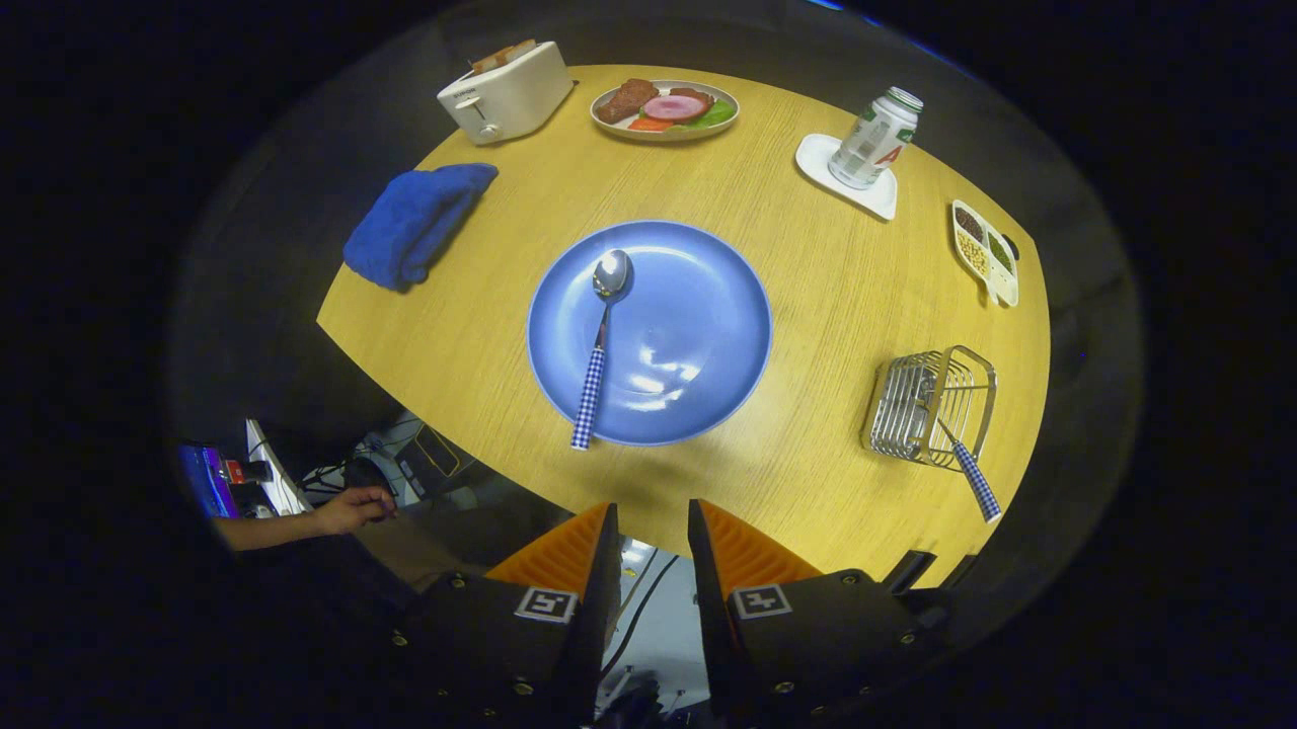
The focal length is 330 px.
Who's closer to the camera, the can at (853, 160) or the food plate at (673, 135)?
the can
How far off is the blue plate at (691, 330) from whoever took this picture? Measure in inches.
roughly 11.1 in
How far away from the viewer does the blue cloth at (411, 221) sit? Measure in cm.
roughly 25.1 cm
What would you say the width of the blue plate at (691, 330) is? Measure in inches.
roughly 8.1 in
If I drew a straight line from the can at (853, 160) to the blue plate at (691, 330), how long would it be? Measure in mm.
roughly 310 mm
